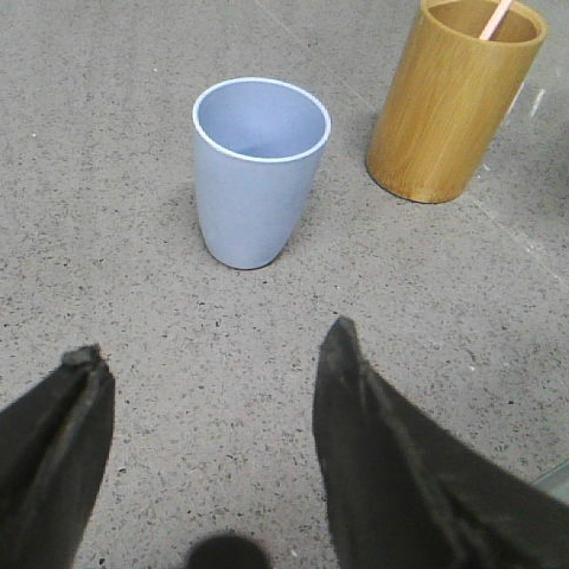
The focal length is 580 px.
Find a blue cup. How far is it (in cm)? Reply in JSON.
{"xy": [263, 130], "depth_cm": 37.3}
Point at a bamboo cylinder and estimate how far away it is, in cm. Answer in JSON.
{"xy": [455, 83], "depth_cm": 37.4}
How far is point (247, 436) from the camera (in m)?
0.314
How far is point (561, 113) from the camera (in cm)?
54.7
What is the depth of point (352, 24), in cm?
63.3
